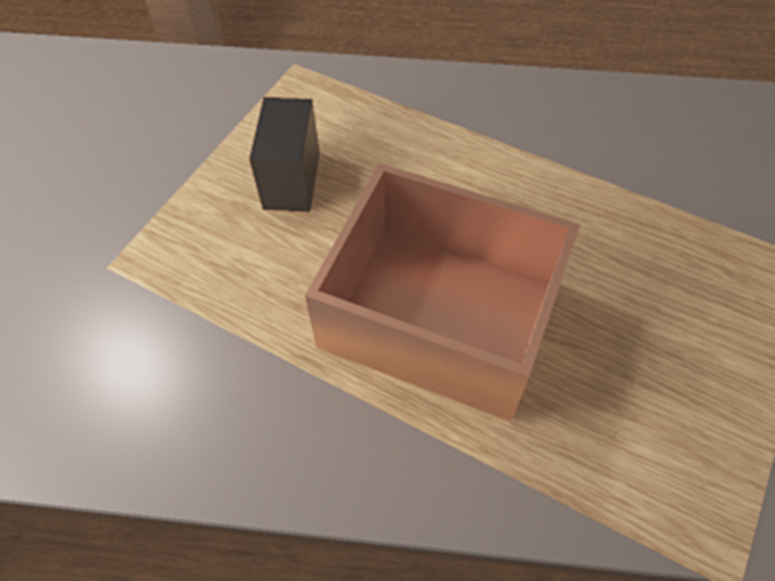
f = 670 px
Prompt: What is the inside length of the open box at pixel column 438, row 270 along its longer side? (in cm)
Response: 17.3

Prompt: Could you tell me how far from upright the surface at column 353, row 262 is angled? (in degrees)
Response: 0

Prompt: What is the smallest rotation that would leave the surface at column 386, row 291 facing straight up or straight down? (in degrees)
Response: 0

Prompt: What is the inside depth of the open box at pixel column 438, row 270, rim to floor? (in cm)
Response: 8.7

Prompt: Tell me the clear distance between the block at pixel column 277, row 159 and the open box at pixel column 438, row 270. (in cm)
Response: 7.5

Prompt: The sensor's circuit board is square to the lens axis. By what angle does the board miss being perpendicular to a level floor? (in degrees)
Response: 58

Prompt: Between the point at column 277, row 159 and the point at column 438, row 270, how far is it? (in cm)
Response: 18.8

